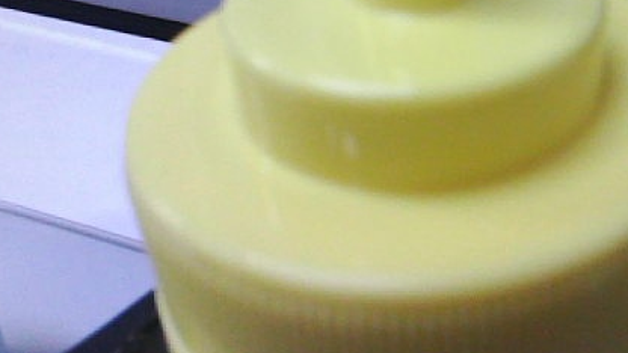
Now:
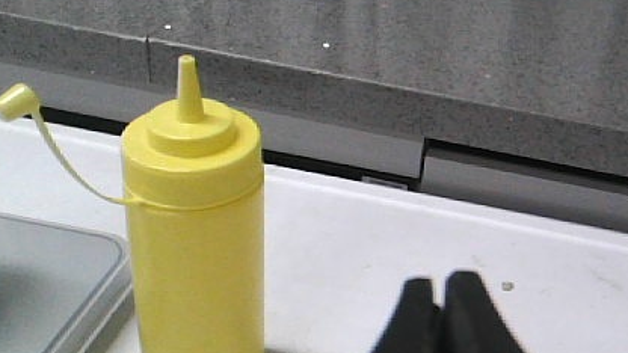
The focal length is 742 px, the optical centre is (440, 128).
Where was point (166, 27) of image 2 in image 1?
out of view
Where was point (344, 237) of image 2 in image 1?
out of view
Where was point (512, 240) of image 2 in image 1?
out of view
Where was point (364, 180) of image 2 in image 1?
out of view
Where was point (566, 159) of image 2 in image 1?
out of view
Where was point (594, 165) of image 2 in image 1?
out of view
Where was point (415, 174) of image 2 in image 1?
out of view
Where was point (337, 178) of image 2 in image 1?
out of view
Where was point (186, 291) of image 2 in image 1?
out of view
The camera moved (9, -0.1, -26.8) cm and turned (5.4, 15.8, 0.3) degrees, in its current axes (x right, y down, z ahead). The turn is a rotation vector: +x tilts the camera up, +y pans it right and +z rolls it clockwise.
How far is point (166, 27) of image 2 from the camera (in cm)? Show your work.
Match in image 1: out of view, so can't triangulate
Estimated depth ≈ 60.1 cm
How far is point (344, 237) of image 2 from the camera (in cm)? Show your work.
Match in image 1: out of view, so can't triangulate
Estimated depth ≈ 54.5 cm
